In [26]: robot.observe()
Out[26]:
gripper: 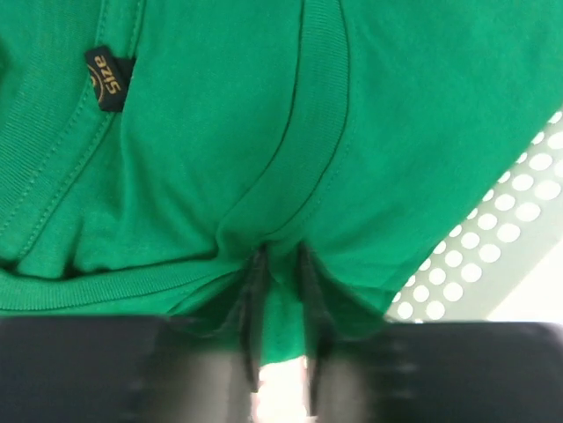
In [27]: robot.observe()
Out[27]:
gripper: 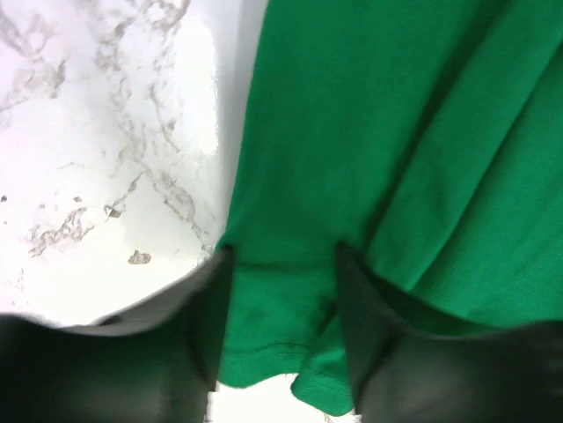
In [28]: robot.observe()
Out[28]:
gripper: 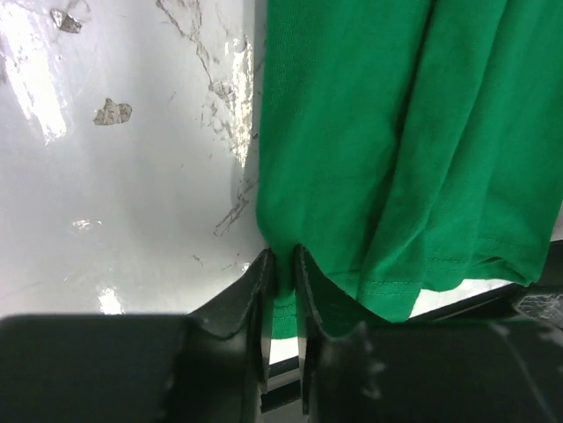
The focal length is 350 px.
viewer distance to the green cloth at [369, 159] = 0.143 metres
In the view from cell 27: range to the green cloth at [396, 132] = 0.118 metres
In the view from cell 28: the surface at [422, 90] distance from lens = 0.132 metres
